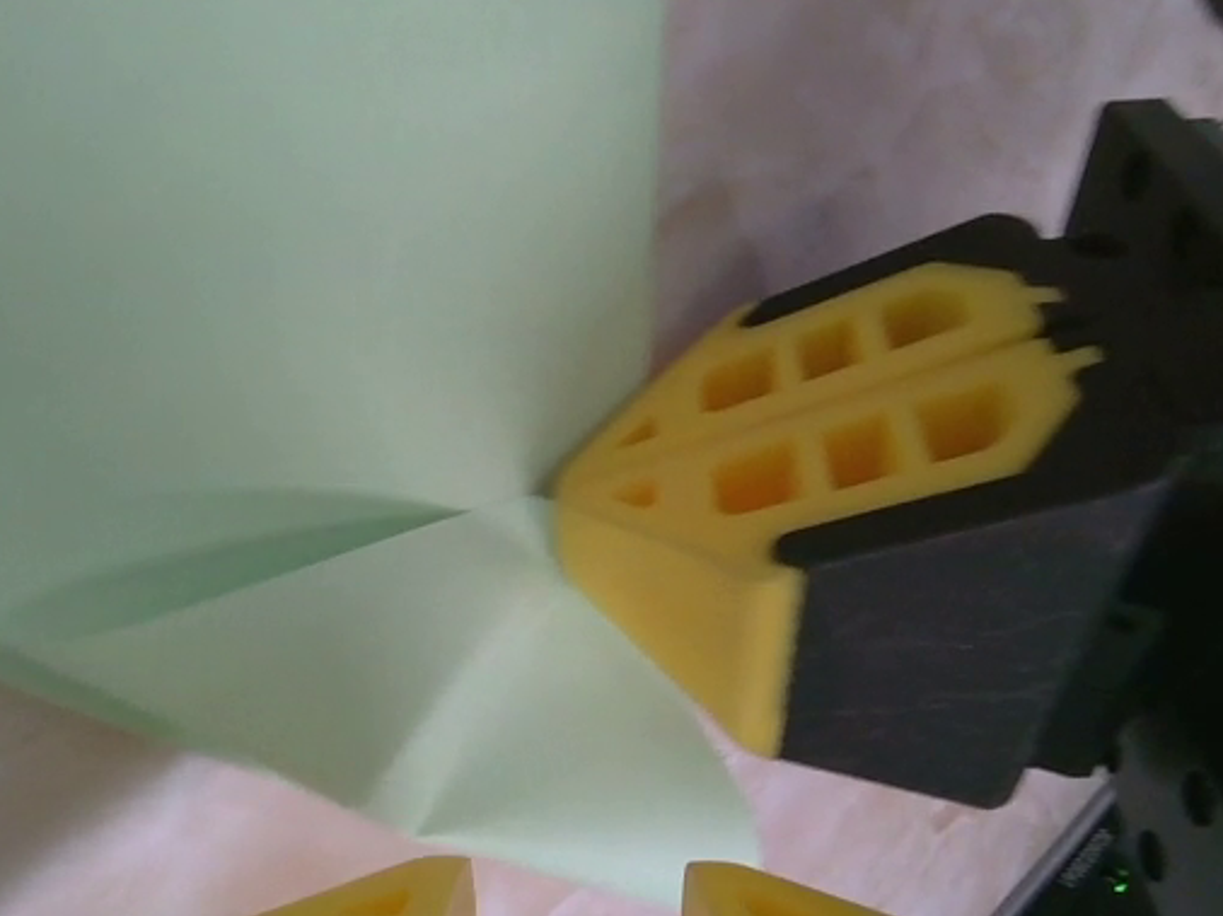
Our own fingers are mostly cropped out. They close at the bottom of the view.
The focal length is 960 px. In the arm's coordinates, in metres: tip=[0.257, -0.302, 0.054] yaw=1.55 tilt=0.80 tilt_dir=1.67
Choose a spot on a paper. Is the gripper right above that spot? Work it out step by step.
Paper: at (230, 281)
Going straight down, the gripper lands at: (363, 755)
Gap right in the picture ≈ -0.009 m
Gap up in the picture ≈ 0.058 m
Picture right, in the arm's axes = (cos(yaw), sin(yaw)) = (cos(1.55), sin(1.55)) = (0.021, 1.000)
Picture up, in the arm's axes = (-sin(yaw), cos(yaw)) = (-1.000, 0.021)
Move = gap right × picture right + gap up × picture up = -0.009 × (0.021, 1.000) + 0.058 × (-1.000, 0.021) = (-0.058, -0.008) m
New position = tip + move = (0.257, -0.302) + (-0.058, -0.008) = (0.199, -0.310) m
Length of the move = √((-0.058)² + (-0.008)²) = 0.059 m
Lined up (within 0.02 m)? 0.059 ≥ 0.02, so no
